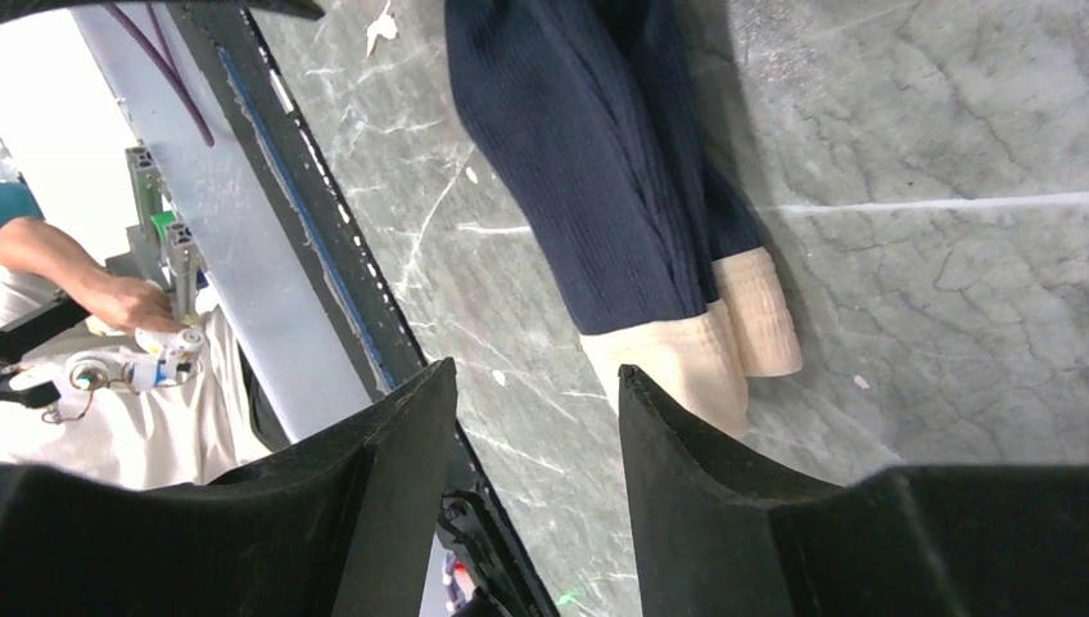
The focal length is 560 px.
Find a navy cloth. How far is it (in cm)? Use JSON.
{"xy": [569, 67], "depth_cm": 14.7}
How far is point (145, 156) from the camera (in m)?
0.768
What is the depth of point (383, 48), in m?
0.260
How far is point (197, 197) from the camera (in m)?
0.653
